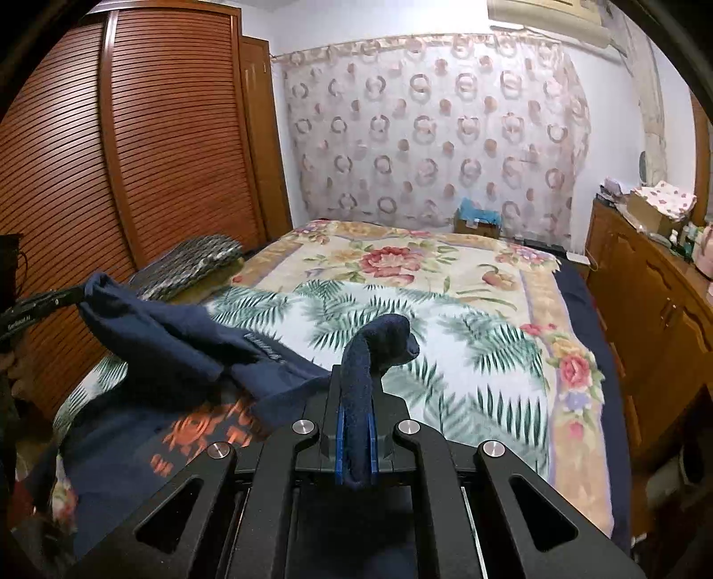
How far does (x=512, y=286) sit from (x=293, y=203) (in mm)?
1954

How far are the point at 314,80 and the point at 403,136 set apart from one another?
0.840 metres

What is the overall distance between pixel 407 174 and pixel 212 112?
1344 mm

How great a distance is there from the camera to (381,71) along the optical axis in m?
1.408

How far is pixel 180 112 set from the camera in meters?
0.736

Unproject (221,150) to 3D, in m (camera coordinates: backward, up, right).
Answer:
(-1.001, 0.693, -0.610)

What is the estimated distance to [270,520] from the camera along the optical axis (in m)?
0.043

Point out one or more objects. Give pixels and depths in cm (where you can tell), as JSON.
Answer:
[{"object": "navy garment", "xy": [178, 342]}, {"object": "floral blanket", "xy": [402, 258], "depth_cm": 110.3}, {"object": "palm-leaf cloth", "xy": [446, 356], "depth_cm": 26.6}, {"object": "louvred wooden wardrobe", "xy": [133, 147]}]

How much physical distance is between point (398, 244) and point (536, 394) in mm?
1071

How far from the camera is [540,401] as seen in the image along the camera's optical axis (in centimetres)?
20.0

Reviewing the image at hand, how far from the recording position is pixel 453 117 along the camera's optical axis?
56.68 inches

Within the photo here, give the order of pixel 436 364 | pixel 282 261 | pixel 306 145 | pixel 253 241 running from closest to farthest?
pixel 436 364
pixel 282 261
pixel 253 241
pixel 306 145

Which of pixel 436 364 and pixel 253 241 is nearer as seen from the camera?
pixel 436 364

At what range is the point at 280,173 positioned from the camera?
204.8 centimetres

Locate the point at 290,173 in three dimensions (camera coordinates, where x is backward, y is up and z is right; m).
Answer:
(-2.105, 1.103, -0.559)

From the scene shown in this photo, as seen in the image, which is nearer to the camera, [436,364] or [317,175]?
[436,364]

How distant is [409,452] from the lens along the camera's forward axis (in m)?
0.073

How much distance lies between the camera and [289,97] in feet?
5.659
